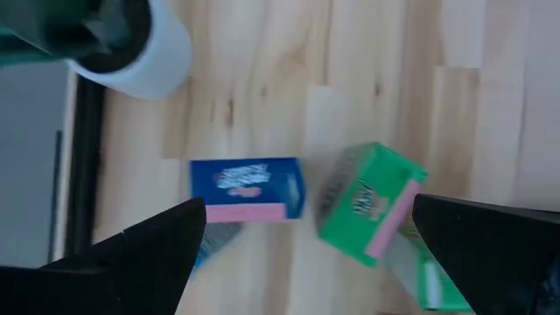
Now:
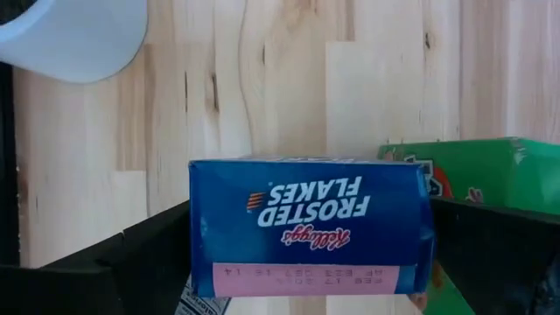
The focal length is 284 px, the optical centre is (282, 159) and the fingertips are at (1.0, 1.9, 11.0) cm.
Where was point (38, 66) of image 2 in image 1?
[126, 90]
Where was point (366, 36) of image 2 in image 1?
[336, 83]
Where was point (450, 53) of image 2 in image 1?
[392, 100]
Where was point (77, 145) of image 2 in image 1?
[139, 140]
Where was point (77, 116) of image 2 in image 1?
[140, 121]
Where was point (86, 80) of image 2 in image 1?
[149, 98]
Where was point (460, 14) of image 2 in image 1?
[401, 75]
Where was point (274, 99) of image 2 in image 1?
[270, 119]
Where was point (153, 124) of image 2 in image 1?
[189, 130]
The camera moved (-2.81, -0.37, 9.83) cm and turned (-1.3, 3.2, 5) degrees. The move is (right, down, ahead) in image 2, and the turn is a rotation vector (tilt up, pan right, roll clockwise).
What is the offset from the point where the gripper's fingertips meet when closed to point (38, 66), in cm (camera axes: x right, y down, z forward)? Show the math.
Same point in image 1: (126, 90)
Lens distortion: small
Corrected for the turn = (126, 90) rotated by (1.3, -3.2, -5) degrees = (98, 96)
Parallax in x = 98 − 38 = 60 px
Pixels from centre = 98 − 282 = -184 px
Depth = (focal length × move right − pixels from centre × move ahead) ÷ parallax = (284 × (-2.81) − (-184) × 9.83) ÷ 60 = (-798.04 − (-1808.72)) ÷ 60 = 1010.68 ÷ 60 = 16.8 cm
Right of the camera ≈ -14.6 cm
Down from the camera ≈ -5.6 cm
From the fingertips = (right, down, depth) − fingertips = (-14.6, -5.6, 16.8) − (1.0, 1.9, 11.0) = (-15.6, -7.5, 5.8) cm
Between the fingers? no
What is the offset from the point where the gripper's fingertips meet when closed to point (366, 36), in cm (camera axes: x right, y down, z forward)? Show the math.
Same point in image 1: (336, 83)
Lens distortion: small
Corrected for the turn = (336, 83) rotated by (1.3, -3.2, -5) degrees = (313, 73)
Parallax in x = 313 − 366 = -53 px
Pixels from centre = 313 − 282 = 31 px
Depth = (focal length × move right − pixels from centre × move ahead) ÷ parallax = (284 × (-2.81) − 31 × 9.83) ÷ (-53) = (-798.04 − 304.73) ÷ (-53) = -1102.77 ÷ (-53) = 20.8 cm
Right of the camera = (x − centre x) × depth ÷ focal length = (366 − 282) × 20.8 ÷ 284 = 6.2 cm
Down from the camera = (y − centre y) × depth ÷ focal length = (36 − 159) × 20.8 ÷ 284 = -9.0 cm
From the fingertips = (right, down, depth) − fingertips = (6.2, -9.0, 20.8) − (1.0, 1.9, 11.0) = (5.2, -10.9, 9.8) cm
Between the fingers? no
